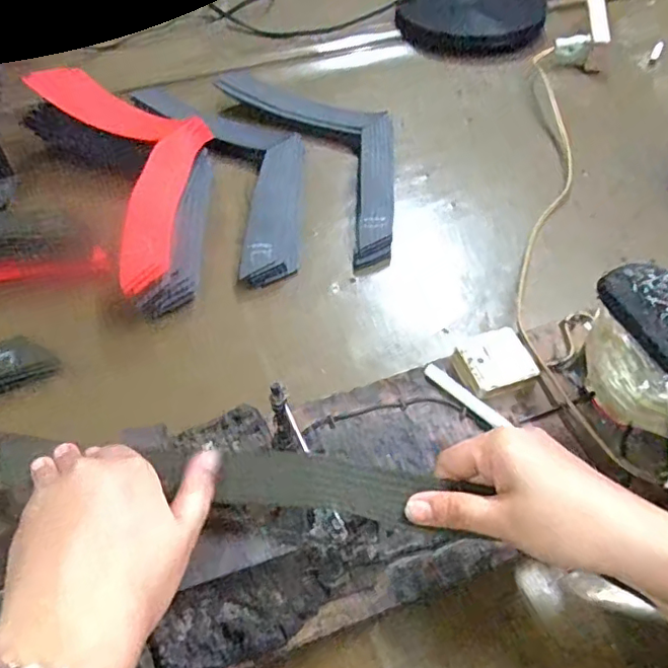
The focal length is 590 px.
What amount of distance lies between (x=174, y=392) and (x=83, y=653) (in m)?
0.265

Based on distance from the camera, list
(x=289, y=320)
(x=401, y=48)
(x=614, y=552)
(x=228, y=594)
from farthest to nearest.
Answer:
(x=401, y=48), (x=289, y=320), (x=228, y=594), (x=614, y=552)

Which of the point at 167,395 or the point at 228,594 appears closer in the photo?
the point at 228,594

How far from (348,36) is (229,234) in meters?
0.431

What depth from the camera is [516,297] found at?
51.4cm

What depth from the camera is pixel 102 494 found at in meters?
0.263

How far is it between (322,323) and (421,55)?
1.543ft

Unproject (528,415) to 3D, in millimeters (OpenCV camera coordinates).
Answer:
(137, 57, 415)

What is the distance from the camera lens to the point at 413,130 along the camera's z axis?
2.269 feet

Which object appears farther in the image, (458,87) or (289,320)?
(458,87)

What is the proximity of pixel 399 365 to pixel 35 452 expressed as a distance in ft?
0.901

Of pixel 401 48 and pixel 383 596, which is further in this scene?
pixel 401 48

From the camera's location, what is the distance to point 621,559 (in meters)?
0.268

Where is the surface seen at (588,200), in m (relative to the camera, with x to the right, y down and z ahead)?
(0.260, -0.137, 0.602)

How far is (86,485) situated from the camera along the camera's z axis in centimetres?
26.2

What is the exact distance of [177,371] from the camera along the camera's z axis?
486 mm

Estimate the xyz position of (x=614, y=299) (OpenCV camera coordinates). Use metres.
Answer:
(0.173, -0.021, 0.363)

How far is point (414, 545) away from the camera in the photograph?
35.9cm

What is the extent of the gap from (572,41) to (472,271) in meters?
0.411

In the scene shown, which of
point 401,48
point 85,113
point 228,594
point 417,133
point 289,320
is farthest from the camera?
point 401,48

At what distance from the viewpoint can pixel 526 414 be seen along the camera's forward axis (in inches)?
16.34

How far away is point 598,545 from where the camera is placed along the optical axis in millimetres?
271
